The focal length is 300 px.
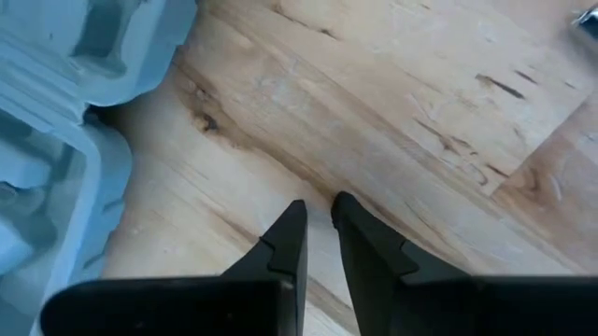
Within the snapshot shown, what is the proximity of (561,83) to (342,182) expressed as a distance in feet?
0.228

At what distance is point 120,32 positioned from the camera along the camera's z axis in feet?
0.313

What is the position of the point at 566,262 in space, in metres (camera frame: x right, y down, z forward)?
(0.084, 0.030, 0.093)

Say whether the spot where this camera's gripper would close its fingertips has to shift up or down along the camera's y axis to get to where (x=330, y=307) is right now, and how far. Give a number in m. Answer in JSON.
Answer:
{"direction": "down", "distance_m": 0.033}

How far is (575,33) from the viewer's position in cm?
8.4

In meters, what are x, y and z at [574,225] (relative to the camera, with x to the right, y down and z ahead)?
(0.085, 0.017, 0.091)

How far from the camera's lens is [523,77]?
8.8 centimetres

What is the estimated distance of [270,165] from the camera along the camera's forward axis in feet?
0.351

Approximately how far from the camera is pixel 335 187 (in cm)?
10.4

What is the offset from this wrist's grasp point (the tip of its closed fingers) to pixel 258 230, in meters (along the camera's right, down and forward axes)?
(-0.025, 0.004, 0.002)

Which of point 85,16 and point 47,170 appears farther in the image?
point 47,170

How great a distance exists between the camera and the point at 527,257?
95mm

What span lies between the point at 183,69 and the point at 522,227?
12.5cm

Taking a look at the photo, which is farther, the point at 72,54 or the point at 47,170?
the point at 47,170

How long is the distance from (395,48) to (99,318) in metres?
0.097

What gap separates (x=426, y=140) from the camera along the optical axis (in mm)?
96

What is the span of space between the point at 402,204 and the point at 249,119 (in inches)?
2.36

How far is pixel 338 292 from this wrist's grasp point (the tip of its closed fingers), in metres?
0.027

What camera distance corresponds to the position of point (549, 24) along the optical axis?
0.085 m

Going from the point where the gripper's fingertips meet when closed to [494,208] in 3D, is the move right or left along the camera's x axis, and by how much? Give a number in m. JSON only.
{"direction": "right", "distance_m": 0.052}

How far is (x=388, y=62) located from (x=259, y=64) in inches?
1.66

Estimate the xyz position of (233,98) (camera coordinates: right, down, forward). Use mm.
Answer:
(-23, -25, 106)

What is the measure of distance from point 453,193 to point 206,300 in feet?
0.286

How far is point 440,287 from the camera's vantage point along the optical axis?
0.047 metres

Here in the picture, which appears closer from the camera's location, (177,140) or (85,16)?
(85,16)
